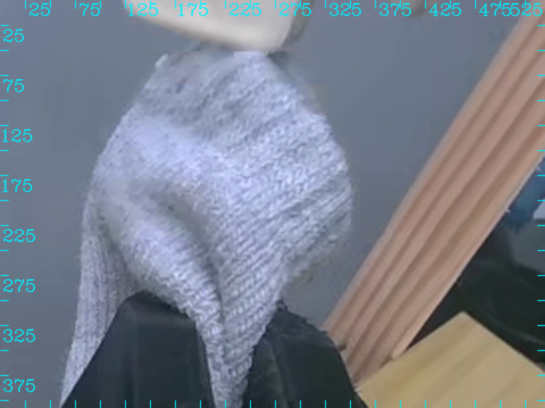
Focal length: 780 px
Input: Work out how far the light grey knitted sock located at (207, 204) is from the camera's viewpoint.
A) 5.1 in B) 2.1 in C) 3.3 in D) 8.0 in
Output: C)
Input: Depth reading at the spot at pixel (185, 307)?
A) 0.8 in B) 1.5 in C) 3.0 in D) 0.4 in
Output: C)
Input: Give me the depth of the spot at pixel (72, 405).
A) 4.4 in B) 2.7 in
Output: B)
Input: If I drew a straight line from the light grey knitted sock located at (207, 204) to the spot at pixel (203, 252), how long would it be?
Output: 0.2 in
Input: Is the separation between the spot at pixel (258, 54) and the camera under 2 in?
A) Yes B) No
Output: B)
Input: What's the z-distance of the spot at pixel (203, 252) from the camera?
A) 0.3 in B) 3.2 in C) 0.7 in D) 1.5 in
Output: B)
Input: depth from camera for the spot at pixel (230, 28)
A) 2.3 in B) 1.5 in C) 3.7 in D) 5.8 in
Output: C)
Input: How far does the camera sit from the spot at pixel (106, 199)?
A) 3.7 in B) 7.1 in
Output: A)
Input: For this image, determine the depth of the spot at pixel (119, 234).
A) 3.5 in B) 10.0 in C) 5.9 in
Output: A)
